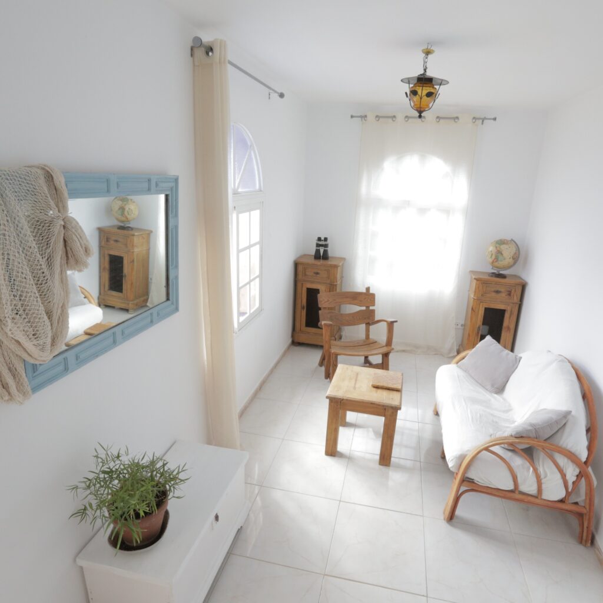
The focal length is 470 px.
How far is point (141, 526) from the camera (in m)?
1.837
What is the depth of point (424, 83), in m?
2.498
